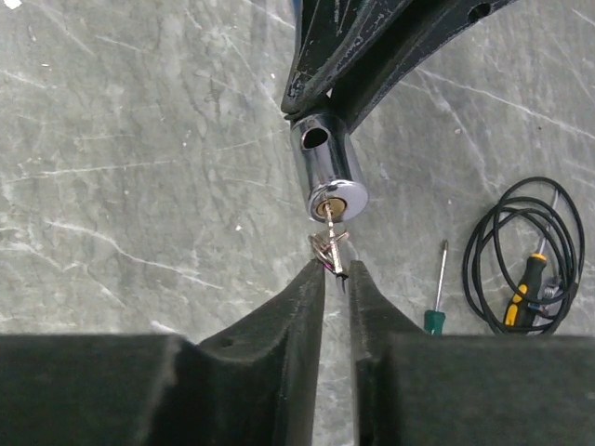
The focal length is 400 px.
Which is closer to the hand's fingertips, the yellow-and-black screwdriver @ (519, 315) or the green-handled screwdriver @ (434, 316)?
Checking the yellow-and-black screwdriver @ (519, 315) against the green-handled screwdriver @ (434, 316), the one nearer my gripper is the green-handled screwdriver.

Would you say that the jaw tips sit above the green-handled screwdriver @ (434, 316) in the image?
Yes.

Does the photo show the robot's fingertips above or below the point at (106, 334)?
The robot's fingertips appear above the point at (106, 334) in the photo.

